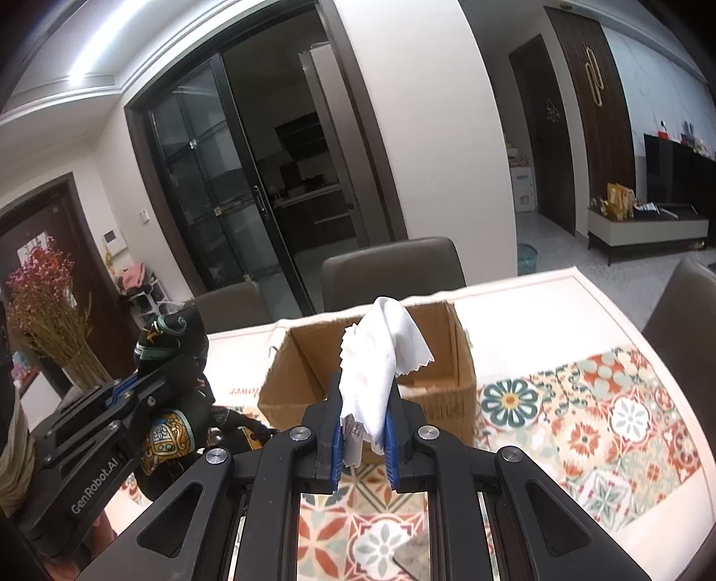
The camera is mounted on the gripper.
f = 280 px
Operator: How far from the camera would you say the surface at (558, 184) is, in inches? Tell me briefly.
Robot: Along the camera's viewing axis, the surface at (558, 184) is 86.0 in out.
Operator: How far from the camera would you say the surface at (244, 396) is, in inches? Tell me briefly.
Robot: Along the camera's viewing axis, the surface at (244, 396) is 20.6 in out.
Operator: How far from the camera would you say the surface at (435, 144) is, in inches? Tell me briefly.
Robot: Along the camera's viewing axis, the surface at (435, 144) is 43.5 in out.
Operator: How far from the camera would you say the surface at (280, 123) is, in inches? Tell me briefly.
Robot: Along the camera's viewing axis, the surface at (280, 123) is 111.8 in out.
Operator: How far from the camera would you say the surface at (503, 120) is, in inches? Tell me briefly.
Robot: Along the camera's viewing axis, the surface at (503, 120) is 105.4 in out.
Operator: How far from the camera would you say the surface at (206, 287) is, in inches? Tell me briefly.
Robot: Along the camera's viewing axis, the surface at (206, 287) is 73.1 in out.
